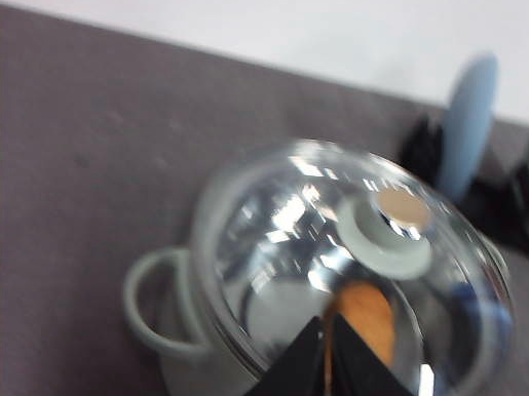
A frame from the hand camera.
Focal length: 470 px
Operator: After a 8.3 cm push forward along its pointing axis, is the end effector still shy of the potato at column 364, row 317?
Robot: yep
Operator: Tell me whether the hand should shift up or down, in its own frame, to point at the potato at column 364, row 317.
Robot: down
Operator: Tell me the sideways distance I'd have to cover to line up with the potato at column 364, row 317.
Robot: right: 2.5 cm
